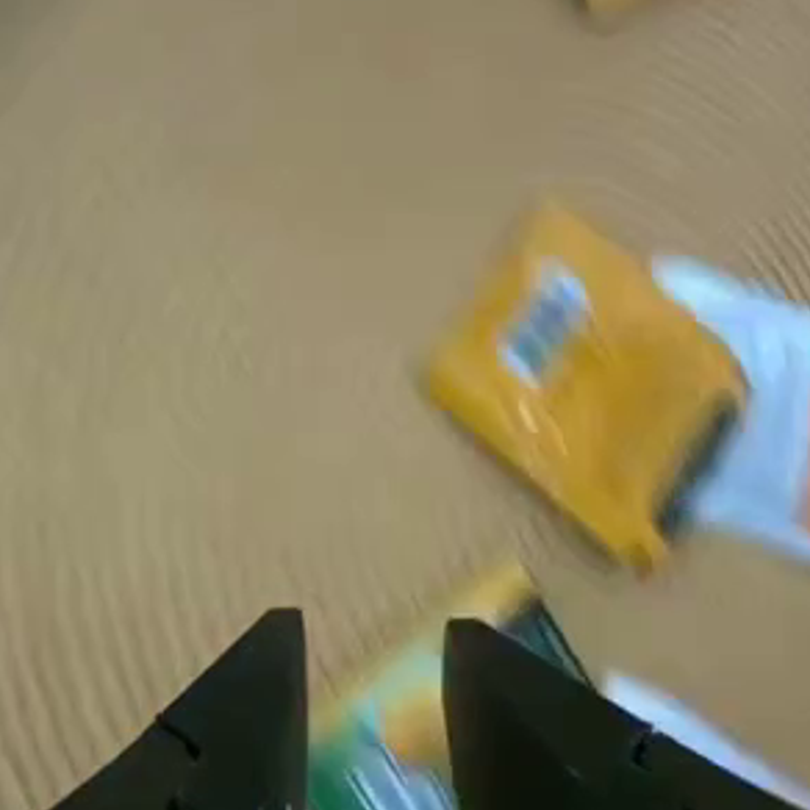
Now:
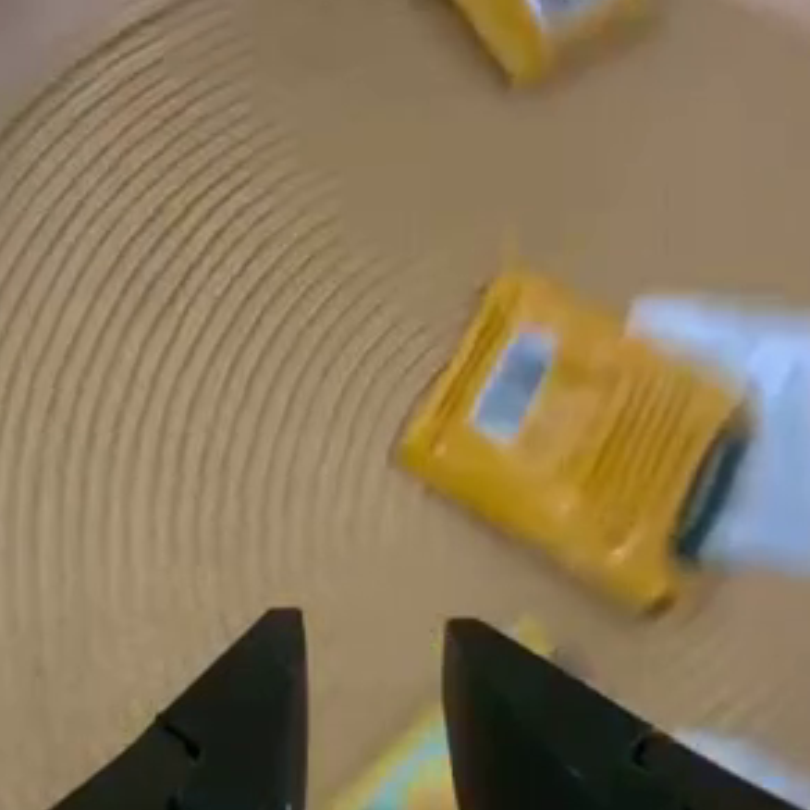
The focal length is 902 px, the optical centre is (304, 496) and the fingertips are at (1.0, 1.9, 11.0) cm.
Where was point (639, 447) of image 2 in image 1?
[643, 409]
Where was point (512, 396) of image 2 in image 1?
[534, 336]
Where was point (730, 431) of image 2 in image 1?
[721, 408]
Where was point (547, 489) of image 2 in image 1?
[556, 435]
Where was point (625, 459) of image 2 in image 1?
[630, 418]
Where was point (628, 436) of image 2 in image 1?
[635, 396]
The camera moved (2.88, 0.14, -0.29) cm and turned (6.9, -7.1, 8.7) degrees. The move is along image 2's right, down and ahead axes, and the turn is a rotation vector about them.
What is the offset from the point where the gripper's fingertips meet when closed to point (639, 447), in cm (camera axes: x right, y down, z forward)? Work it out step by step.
Same point in image 1: (643, 409)
Lens distortion: small
With the camera's turn undone = (643, 409) rotated by (-6.9, 7.1, -8.7) degrees = (764, 454)
Shift in x = 764 - 639 = 125 px
Pixels from centre = 764 - 304 = 460 px
Depth = (focal length * move right - pixels from centre * move ahead) / shift = (902 * 2.88 - 460 * (-0.29)) / 125 = (2597.76 - (-133.4)) / 125 = 2731.16 / 125 = 21.8 cm
Right of the camera = (x - centre x) * depth / focal length = (639 - 304) * 21.8 / 902 = 8.1 cm
Down from the camera = (y - centre y) * depth / focal length = (447 - 496) * 21.8 / 902 = -1.2 cm
From the fingertips = (right, down, depth) - fingertips = (8.1, -1.2, 21.8) - (1.0, 1.9, 11.0) = (7.1, -3.1, 10.8) cm
Would closing now pinch that exact spot? no
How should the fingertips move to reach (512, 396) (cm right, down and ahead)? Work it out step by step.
Same point in image 1: (534, 336)
Lens distortion: small
With the camera's turn undone = (534, 336) rotated by (-6.9, 7.1, -8.7) degrees = (633, 400)
Shift in x = 633 - 512 = 121 px
Pixels from centre = 633 - 304 = 329 px
Depth = (focal length * move right - pixels from centre * move ahead) / shift = (902 * 2.88 - 329 * (-0.29)) / 121 = (2597.76 - (-95.41)) / 121 = 2693.17 / 121 = 22.3 cm
Right of the camera = (x - centre x) * depth / focal length = (512 - 304) * 22.3 / 902 = 5.1 cm
Down from the camera = (y - centre y) * depth / focal length = (396 - 496) * 22.3 / 902 = -2.5 cm
From the fingertips = (right, down, depth) - fingertips = (5.1, -2.5, 22.3) - (1.0, 1.9, 11.0) = (4.1, -4.4, 11.3) cm
Would closing now pinch that exact spot? no
